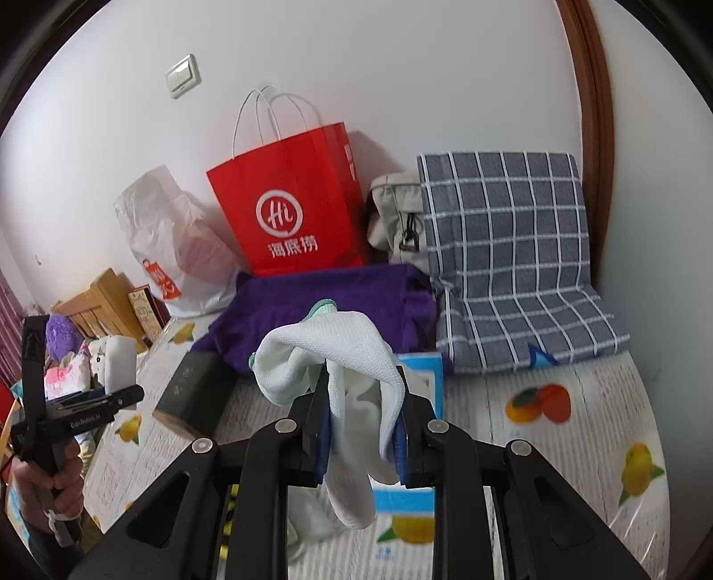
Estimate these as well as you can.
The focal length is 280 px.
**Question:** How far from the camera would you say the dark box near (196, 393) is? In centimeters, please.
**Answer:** 29.0 cm

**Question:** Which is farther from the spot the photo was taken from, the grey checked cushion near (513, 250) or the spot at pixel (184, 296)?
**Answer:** the spot at pixel (184, 296)

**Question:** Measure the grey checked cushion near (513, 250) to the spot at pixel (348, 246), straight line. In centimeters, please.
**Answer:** 25.8 cm

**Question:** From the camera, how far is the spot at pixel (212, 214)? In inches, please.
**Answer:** 22.0 in

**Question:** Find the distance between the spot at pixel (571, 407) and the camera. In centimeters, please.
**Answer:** 22.4 cm

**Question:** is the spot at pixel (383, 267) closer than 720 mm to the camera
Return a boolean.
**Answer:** true

